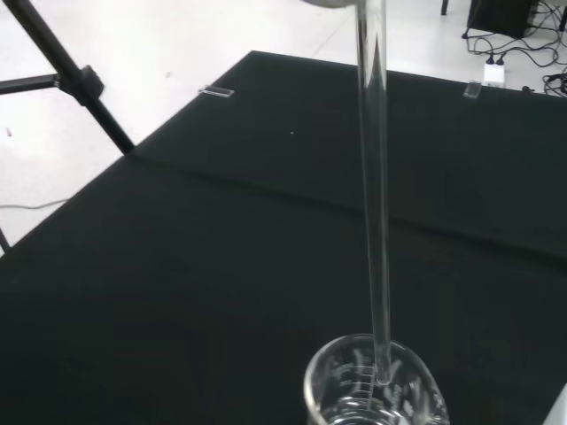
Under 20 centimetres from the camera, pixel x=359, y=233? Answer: no
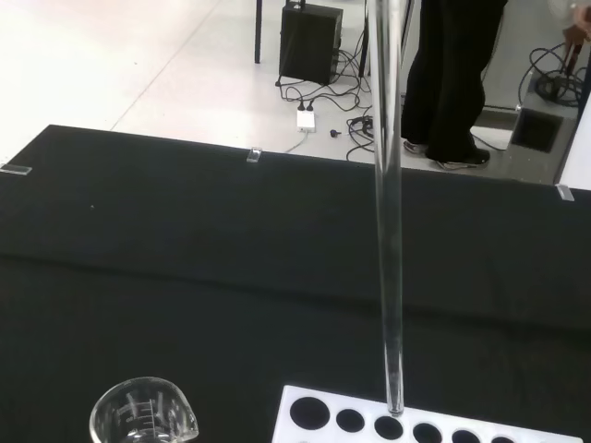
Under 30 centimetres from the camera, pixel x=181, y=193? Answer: no
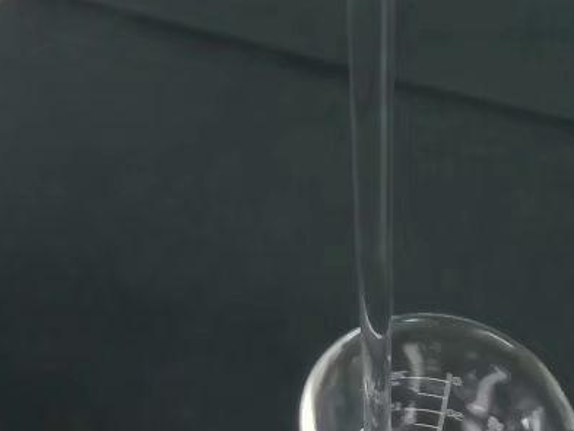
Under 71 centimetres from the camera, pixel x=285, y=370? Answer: yes
